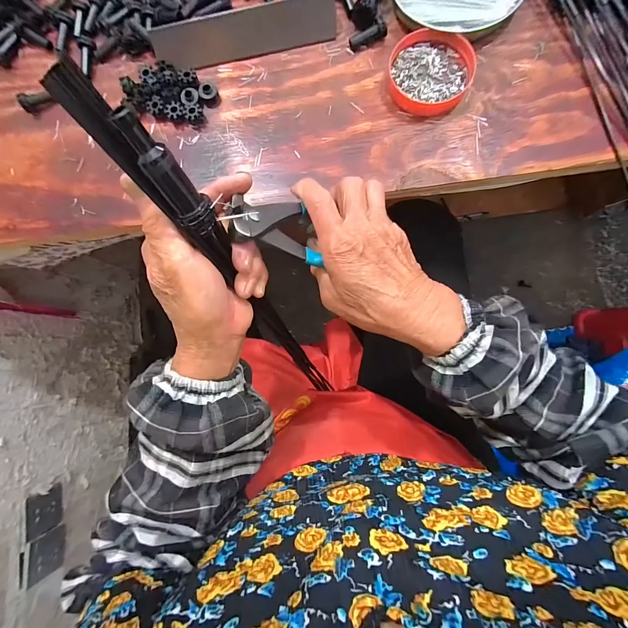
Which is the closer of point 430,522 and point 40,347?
point 430,522

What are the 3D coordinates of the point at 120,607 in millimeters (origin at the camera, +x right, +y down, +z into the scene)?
(-119, 181, 197)

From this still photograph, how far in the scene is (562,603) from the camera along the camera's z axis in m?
0.153

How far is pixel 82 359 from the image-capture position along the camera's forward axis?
2.845 ft

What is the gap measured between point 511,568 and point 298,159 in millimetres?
354

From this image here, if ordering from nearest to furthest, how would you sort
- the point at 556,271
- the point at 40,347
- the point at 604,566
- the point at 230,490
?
1. the point at 604,566
2. the point at 230,490
3. the point at 40,347
4. the point at 556,271

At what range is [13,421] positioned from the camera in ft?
2.171

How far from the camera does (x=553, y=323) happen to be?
1.031 metres

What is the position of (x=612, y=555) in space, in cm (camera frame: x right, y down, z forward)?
(15.9, 12.9, 17.1)

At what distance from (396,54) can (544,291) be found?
101.3 centimetres

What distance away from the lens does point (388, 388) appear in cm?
49.3

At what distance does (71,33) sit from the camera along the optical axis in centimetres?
35.7

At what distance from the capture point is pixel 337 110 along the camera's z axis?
1.073 feet

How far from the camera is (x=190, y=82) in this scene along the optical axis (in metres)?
0.334

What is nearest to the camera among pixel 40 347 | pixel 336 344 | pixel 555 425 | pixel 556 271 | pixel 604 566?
pixel 604 566

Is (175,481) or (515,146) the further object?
(515,146)

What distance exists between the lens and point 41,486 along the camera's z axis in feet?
2.319

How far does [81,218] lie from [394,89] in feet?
1.145

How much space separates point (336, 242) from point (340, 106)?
0.189 m

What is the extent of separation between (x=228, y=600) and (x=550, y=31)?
0.541 metres

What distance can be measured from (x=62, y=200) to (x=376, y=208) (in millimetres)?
328

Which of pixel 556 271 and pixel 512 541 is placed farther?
pixel 556 271

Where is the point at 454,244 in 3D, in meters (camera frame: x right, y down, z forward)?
(0.204, -0.101, 0.465)
